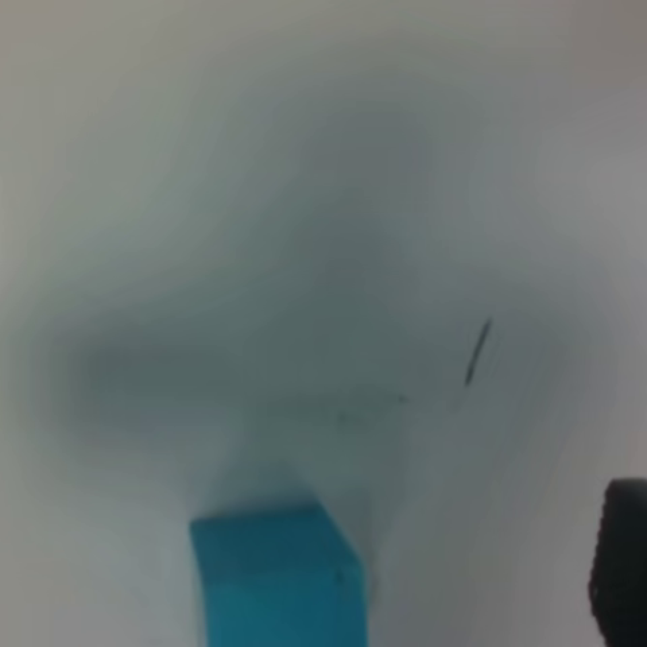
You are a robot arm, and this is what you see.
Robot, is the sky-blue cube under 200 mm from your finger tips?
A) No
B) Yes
B)
